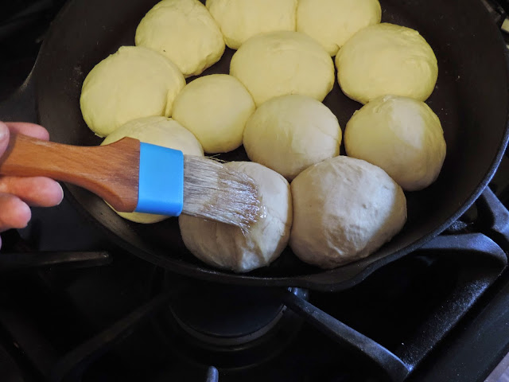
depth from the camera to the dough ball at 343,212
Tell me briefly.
391 mm.
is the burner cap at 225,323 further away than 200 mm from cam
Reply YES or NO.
YES
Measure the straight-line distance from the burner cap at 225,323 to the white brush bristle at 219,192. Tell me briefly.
Somewhere around 106 mm.
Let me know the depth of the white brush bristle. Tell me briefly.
Maybe 361 mm.
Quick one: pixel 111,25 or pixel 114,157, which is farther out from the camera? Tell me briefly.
Pixel 111,25 is farther.
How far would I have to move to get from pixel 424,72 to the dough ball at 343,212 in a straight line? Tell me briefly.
146 mm or so.
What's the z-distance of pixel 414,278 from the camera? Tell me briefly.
Estimated at 444 mm.
